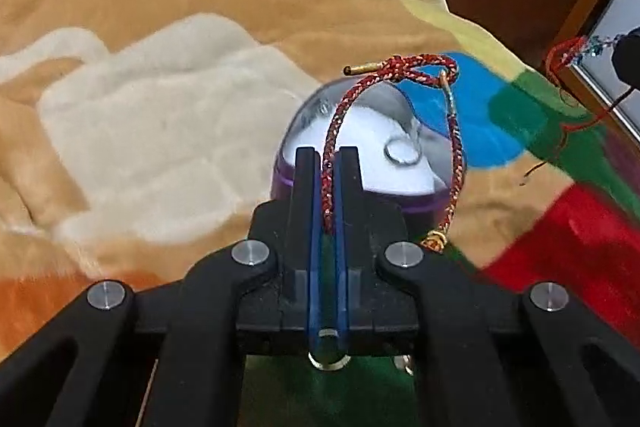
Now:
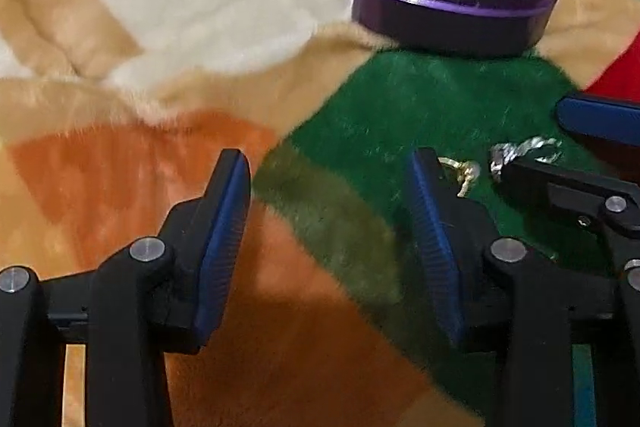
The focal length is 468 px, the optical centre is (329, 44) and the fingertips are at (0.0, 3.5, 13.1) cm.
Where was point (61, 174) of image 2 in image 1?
[16, 313]
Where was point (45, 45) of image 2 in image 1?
[6, 188]
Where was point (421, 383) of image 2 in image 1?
out of view
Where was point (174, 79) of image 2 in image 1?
[111, 242]
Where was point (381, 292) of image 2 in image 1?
out of view
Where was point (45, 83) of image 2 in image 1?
[5, 233]
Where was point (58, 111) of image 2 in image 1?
[14, 260]
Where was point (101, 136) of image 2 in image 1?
[49, 285]
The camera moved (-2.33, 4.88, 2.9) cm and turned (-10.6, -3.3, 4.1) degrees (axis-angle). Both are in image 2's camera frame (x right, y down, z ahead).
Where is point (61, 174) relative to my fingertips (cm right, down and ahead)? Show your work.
Match in image 1: (16, 313)
Lens distortion: too large to triangulate
Estimated depth ~ 13.4 cm
Right of the camera ~ -9.0 cm
Down from the camera ~ 4.4 cm
From the fingertips = (right, down, depth) - fingertips = (-9.0, 4.4, 13.4) - (0.0, 3.5, 13.1) = (-9.0, 0.9, 0.3) cm
Between the fingers? no
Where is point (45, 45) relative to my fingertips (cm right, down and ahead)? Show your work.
Match in image 1: (6, 188)
Lens distortion: too large to triangulate
Estimated depth ~ 18.8 cm
Right of the camera ~ -13.1 cm
Down from the camera ~ 0.1 cm
From the fingertips = (right, down, depth) - fingertips = (-13.1, 0.1, 18.8) - (0.0, 3.5, 13.1) = (-13.1, -3.4, 5.7) cm
Between the fingers? no
